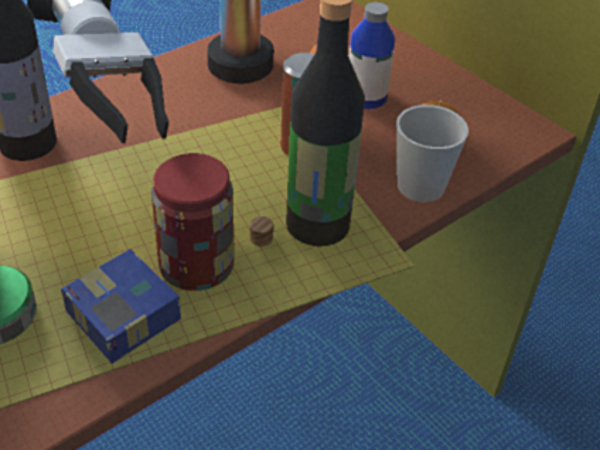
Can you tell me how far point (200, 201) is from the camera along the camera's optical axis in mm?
791

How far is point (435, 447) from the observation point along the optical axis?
1.454 metres

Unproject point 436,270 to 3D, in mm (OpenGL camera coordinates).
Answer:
(246, -81, -1498)

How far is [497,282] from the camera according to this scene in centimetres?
137.7

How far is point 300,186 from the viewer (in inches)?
34.83

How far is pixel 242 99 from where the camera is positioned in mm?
1137

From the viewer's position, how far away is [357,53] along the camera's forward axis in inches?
42.44

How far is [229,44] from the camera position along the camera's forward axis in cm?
114.0

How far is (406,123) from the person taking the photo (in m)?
0.987

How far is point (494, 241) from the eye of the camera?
1.337 metres
